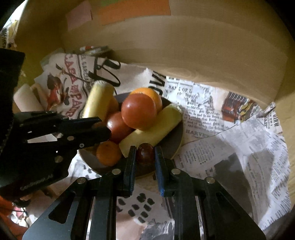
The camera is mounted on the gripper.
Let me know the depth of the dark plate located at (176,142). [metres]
0.165m

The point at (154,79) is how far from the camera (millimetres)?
272mm

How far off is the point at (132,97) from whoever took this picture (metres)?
0.140m

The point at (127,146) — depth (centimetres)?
14.8cm

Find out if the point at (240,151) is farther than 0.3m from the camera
no

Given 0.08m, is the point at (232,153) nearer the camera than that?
no

